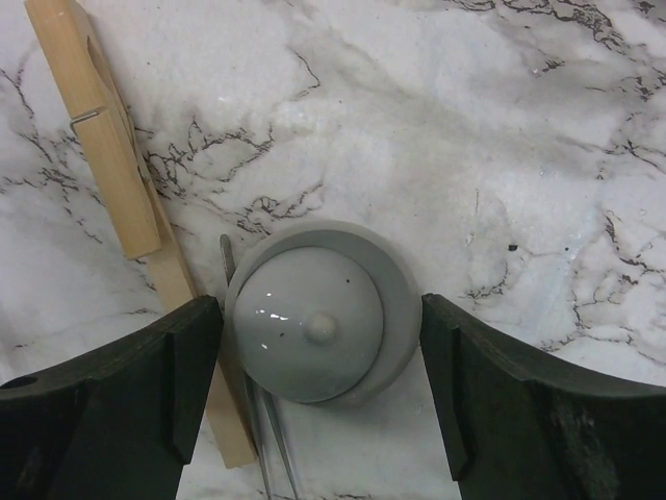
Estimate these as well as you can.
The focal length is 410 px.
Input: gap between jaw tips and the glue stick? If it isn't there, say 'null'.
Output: null
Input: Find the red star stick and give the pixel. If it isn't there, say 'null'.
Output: null
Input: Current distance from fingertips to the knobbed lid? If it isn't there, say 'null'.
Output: About 24 mm.
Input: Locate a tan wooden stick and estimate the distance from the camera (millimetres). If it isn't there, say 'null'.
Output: [99, 156], 134 mm
